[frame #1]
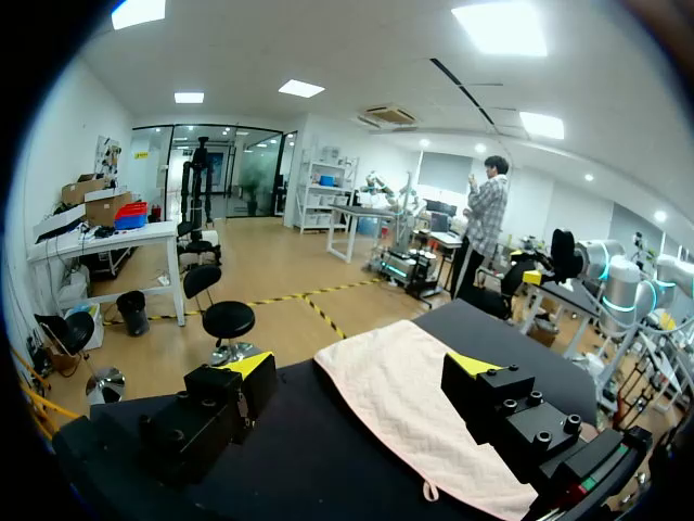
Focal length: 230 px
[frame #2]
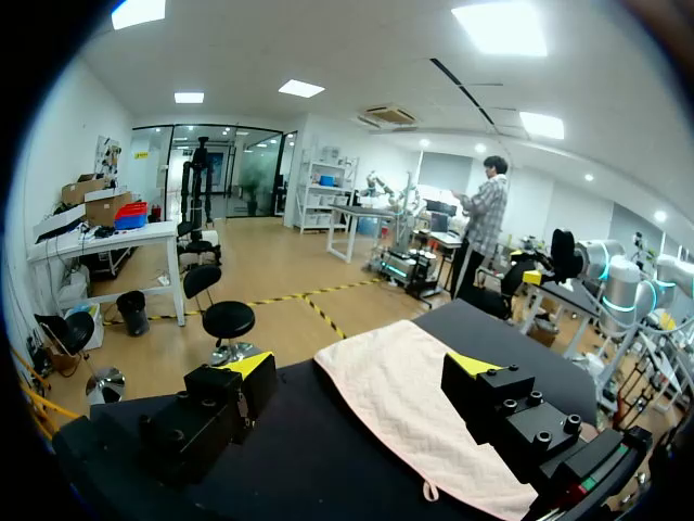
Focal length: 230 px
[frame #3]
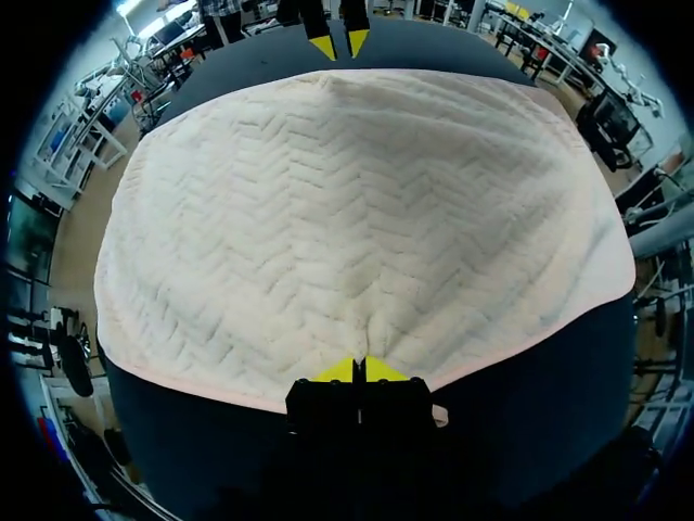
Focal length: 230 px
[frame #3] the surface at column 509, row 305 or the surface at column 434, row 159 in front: The surface at column 509, row 305.
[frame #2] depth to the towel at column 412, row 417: 1 ft.
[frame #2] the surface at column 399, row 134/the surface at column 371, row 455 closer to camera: The surface at column 371, row 455.
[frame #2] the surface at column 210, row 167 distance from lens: 6 ft.
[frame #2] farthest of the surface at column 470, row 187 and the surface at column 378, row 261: The surface at column 470, row 187.
